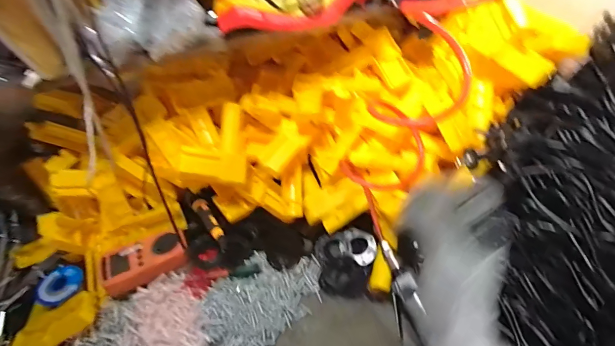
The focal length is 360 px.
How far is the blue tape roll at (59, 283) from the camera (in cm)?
52.5
